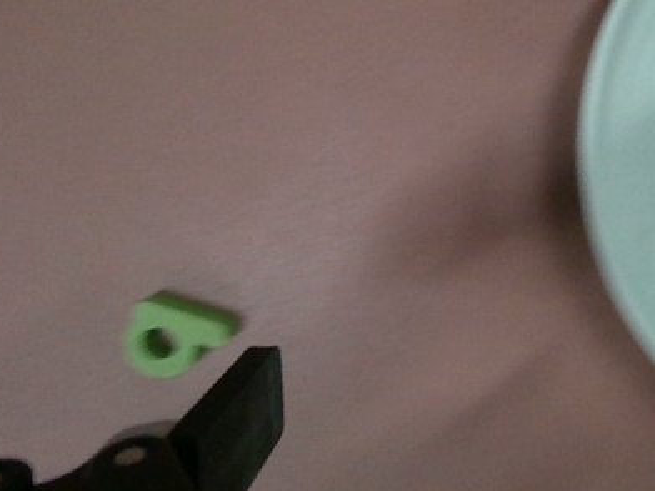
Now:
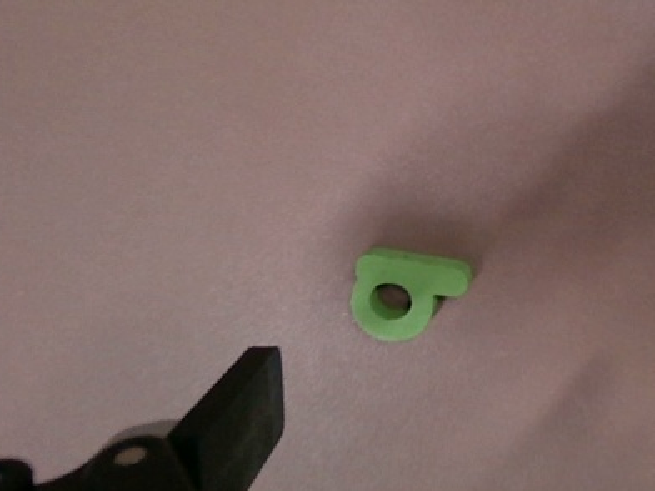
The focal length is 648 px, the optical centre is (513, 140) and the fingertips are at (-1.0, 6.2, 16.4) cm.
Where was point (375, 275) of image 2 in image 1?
[150, 320]
